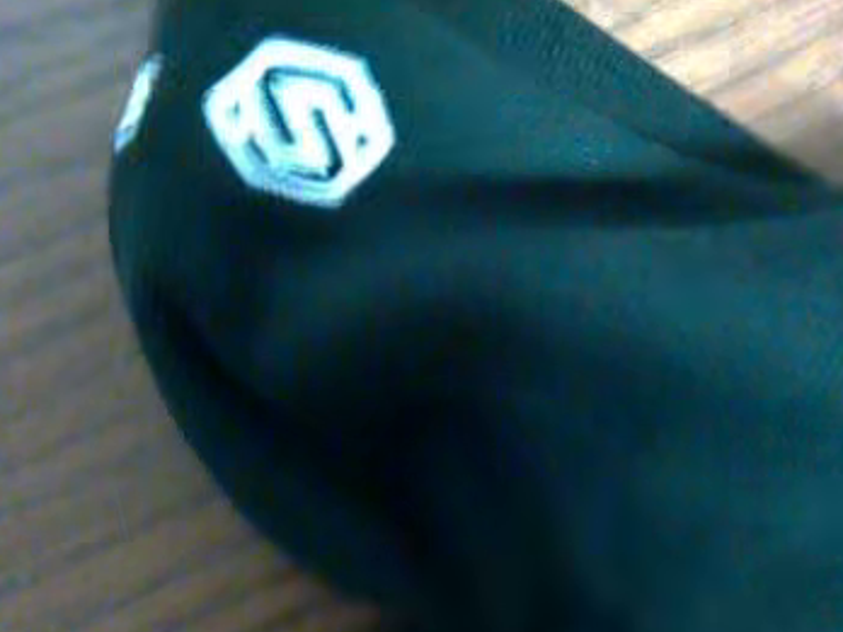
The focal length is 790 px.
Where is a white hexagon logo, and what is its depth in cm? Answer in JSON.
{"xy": [294, 107], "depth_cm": 9.6}
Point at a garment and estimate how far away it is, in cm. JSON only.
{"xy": [778, 478], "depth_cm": 10.0}
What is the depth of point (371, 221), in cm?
9.8
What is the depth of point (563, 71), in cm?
10.4
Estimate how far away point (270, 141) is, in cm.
9.6
